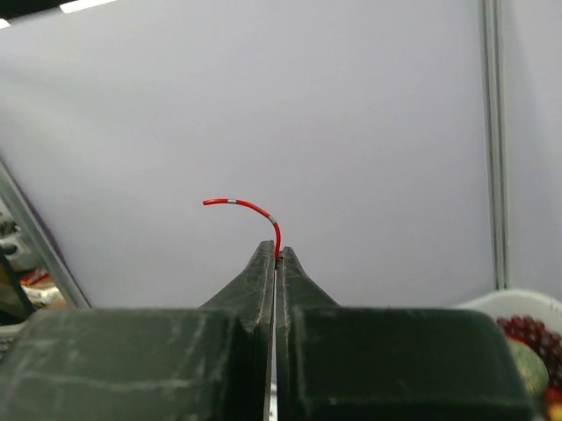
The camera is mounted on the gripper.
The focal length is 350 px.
What is the distance between the camera and point (390, 281)?
[a] 90.4 centimeters
[b] 44.4 centimeters
[c] 184.0 centimeters
a

What is the distance between the camera and point (83, 49)?
[a] 60.2 centimeters
[b] 35.1 centimeters
[c] 103.3 centimeters
a

What is the distance between the camera and point (211, 294)?
[a] 13.5 centimeters
[b] 24.5 centimeters
[c] 44.2 centimeters
[d] 80.0 centimeters
d

What is the distance between the camera and point (485, 95)?
[a] 79.6 centimeters
[b] 121.4 centimeters
[c] 52.2 centimeters
[d] 34.3 centimeters
a

What is the distance between the camera and point (463, 48)?
[a] 9.0 centimeters
[b] 37.0 centimeters
[c] 18.3 centimeters
[d] 74.9 centimeters
d

What is the distance between the camera and point (24, 146)?
[a] 21.2 centimeters
[b] 63.0 centimeters
[c] 12.3 centimeters
[d] 36.5 centimeters
b

What's the depth of point (134, 210) in this frame?
[a] 70.6 centimeters
[b] 37.3 centimeters
a

